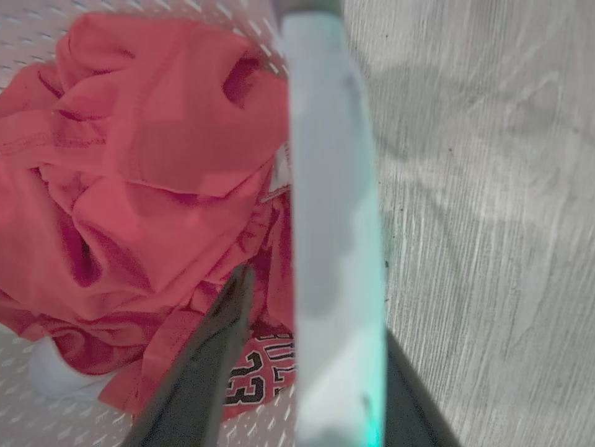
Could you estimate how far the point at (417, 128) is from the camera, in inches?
about 7.7 in

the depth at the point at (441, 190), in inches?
about 7.8 in

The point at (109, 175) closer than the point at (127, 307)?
yep

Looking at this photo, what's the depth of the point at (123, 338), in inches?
about 7.7 in

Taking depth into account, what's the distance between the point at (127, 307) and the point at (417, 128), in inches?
about 8.4 in

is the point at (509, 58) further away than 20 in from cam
nope

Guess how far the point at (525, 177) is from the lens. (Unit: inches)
about 7.3 in

